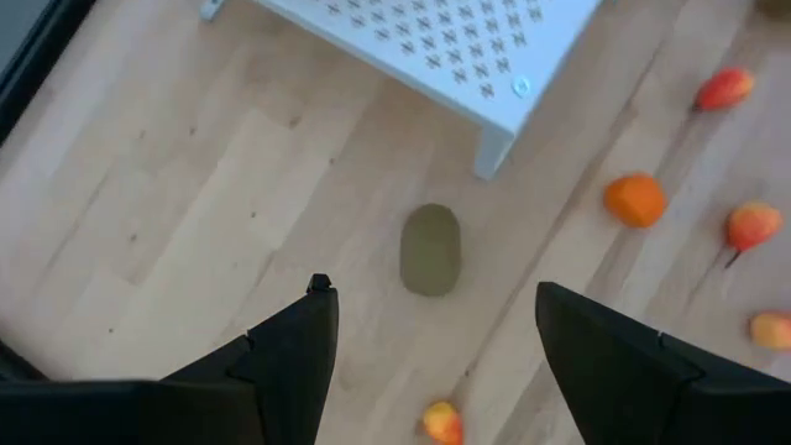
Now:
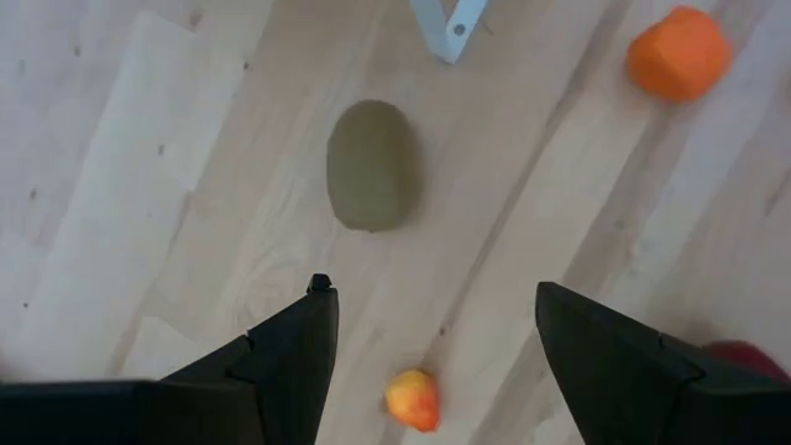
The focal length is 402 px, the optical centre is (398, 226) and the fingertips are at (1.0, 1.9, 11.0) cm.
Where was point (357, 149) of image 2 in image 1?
[424, 235]
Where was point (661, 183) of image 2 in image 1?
[623, 277]
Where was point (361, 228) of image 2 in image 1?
[420, 292]
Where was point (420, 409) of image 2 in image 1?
[452, 431]
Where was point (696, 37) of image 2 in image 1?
[648, 191]
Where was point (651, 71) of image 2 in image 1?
[619, 207]
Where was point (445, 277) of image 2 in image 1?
[472, 332]
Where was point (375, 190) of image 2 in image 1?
[432, 268]
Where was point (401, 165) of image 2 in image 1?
[451, 250]
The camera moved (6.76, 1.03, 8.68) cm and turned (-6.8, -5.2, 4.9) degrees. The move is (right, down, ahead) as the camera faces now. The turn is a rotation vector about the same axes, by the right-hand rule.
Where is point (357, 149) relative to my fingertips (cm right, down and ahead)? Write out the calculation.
Match in image 1: (424, 235)
Lens distortion: small
With the camera's turn undone = (424, 235) rotated by (6.8, 5.2, -4.9) degrees = (460, 183)
Parallax in x = 460 − 357 = 103 px
Pixels from centre = 460 − 398 = 62 px
Depth = (focal length × move right − pixels from centre × move ahead) / parallax = (402 × 6.76 − 62 × 8.68) / 103 = (2717.52 − 538.16) / 103 = 2179.36 / 103 = 21.2 cm
Right of the camera = (x − centre x) × depth / focal length = (357 − 398) × 21.2 / 402 = -2.2 cm
Down from the camera = (y − centre y) × depth / focal length = (149 − 226) × 21.2 / 402 = -4.1 cm
From the fingertips = (right, down, depth) − fingertips = (-2.2, -4.1, 21.2) − (1.0, 1.9, 11.0) = (-3.2, -6.0, 10.2) cm
Would closing now pinch that exact spot? no
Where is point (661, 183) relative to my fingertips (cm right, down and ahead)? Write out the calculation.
Match in image 1: (623, 277)
Lens distortion: small
With the camera's turn undone = (623, 277) rotated by (6.8, 5.2, -4.9) degrees = (674, 209)
Parallax in y = 209 − 183 = 26 px
Pixels from centre = 209 − 226 = -17 px
Depth = (focal length × move down − pixels from centre × move ahead) / parallax = (402 × 1.03 − (-17) × 8.68) / 26 = (414.06 − (-147.56)) / 26 = 561.62 / 26 = 21.6 cm
Right of the camera ≈ 14.3 cm
Down from the camera ≈ -2.3 cm
From the fingertips = (right, down, depth) − fingertips = (14.3, -2.3, 21.6) − (1.0, 1.9, 11.0) = (13.3, -4.2, 10.6) cm
Would closing now pinch that exact spot? no
